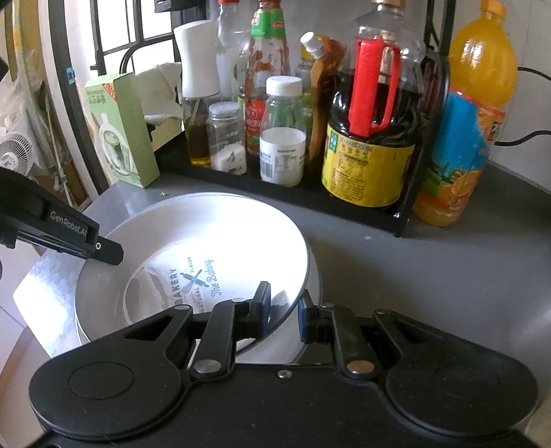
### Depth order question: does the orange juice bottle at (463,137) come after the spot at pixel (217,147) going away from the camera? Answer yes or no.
no

